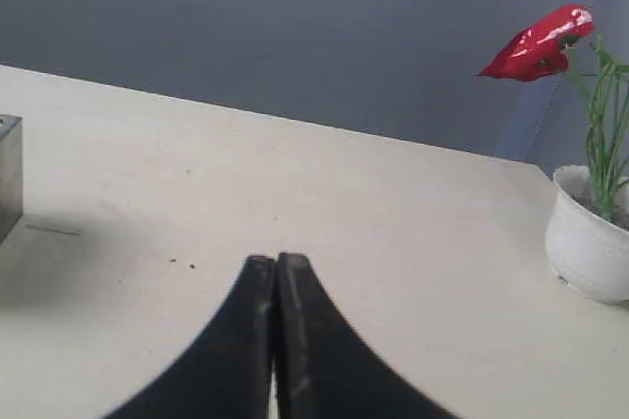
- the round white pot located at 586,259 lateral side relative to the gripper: Right.
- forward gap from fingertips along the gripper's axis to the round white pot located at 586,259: 30 cm.
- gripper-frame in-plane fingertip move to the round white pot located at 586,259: 27 cm to the right, 18 cm down.
